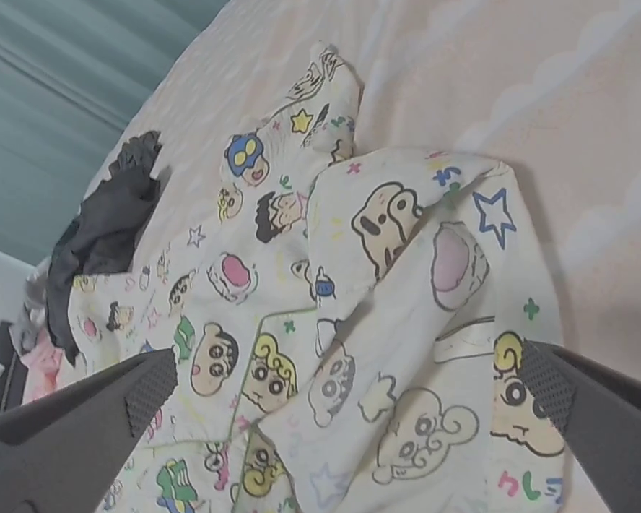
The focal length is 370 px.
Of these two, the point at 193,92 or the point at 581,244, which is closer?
the point at 581,244

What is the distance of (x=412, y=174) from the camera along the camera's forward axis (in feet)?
0.547

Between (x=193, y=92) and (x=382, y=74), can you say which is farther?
(x=193, y=92)

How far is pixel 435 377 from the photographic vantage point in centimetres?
15.1

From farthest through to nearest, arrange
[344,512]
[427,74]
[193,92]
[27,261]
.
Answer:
[27,261], [193,92], [427,74], [344,512]

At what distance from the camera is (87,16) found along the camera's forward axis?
3.824 ft

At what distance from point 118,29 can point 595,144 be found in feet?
5.580

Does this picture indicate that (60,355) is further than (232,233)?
Yes

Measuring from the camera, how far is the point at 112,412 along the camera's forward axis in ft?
0.239

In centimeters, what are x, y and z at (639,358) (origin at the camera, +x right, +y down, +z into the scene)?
(11.0, 4.2, 10.6)

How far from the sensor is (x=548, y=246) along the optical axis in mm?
142

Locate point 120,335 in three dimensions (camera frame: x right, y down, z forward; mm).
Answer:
(-276, 119, 495)

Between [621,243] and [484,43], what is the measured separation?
131 millimetres

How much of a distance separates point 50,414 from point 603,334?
0.532 ft

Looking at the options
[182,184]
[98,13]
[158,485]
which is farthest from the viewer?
[98,13]

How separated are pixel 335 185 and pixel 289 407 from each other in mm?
128

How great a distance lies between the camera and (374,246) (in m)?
0.177

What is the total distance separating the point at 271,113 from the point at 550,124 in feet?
0.954

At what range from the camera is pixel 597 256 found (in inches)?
4.96

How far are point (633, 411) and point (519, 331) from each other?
0.089 metres

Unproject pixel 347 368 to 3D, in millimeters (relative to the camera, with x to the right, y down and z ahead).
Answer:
(13, 54, 180)

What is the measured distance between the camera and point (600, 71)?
128 millimetres

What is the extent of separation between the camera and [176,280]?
0.401m
